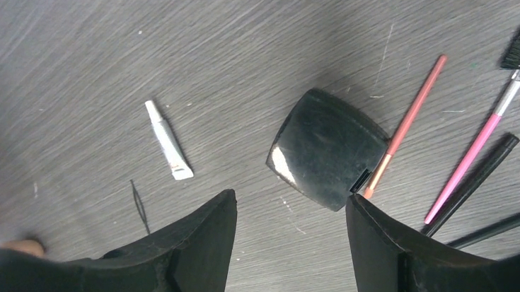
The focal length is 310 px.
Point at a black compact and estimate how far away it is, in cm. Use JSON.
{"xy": [330, 144], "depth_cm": 19.7}
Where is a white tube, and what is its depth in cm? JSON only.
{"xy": [182, 172], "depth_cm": 26.6}
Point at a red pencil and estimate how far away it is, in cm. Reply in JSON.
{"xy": [407, 121], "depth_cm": 19.2}
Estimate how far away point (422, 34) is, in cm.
17.5
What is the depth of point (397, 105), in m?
0.194
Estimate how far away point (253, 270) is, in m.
0.290
